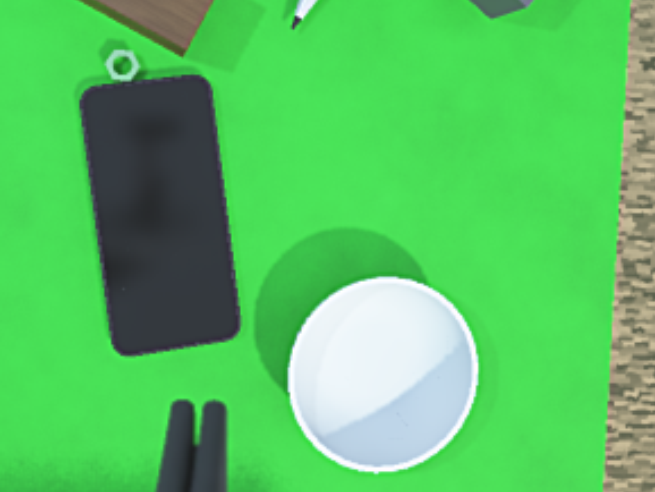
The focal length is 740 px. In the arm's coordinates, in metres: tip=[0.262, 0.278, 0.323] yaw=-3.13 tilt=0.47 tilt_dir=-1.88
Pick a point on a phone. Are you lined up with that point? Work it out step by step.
Phone: pixel (159, 214)
Where the gripper would land: (167, 218)
Offset right in the image: about -0.004 m
Offset up in the image: about 0.002 m
Image right, in the arm's axes = (cos(yaw), sin(yaw)) = (cos(-3.13), sin(-3.13)) = (-1.000, -0.012)
Image up, in the arm's axes = (-sin(yaw), cos(yaw)) = (0.012, -1.000)
Move = offset right * image right + offset up * image up = -0.004 * (-1.000, -0.012) + 0.002 * (0.012, -1.000) = (0.004, -0.002) m
Target = tip + move = (0.262, 0.278) + (0.004, -0.002) = (0.266, 0.276) m
Distance to move = sqrt(0.004^2 + (-0.002)^2) = 0.004 m
Lined up (within 0.02 m)? 0.004 < 0.02, so yes
